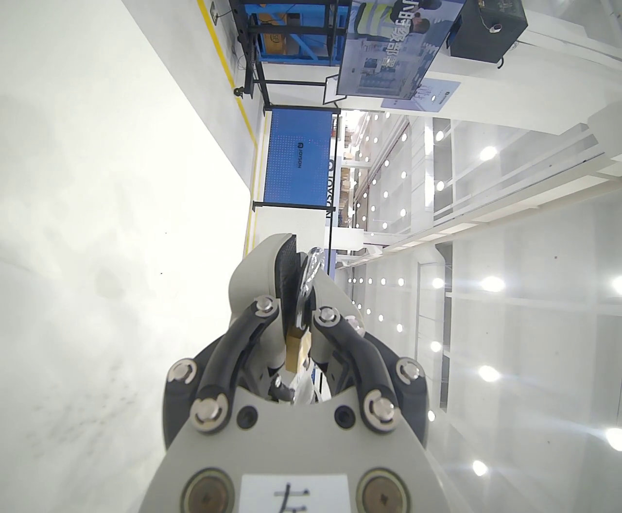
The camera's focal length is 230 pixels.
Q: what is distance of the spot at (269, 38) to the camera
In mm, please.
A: Roughly 2384 millimeters.
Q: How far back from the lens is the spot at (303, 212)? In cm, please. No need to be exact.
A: Roughly 339 centimeters.
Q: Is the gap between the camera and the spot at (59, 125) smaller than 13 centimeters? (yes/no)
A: No.
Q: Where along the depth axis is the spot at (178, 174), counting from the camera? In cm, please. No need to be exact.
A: Roughly 34 centimeters.
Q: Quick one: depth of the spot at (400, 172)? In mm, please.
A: Roughly 7778 millimeters.
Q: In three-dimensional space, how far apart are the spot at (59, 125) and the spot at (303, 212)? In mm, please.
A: Roughly 3277 millimeters.
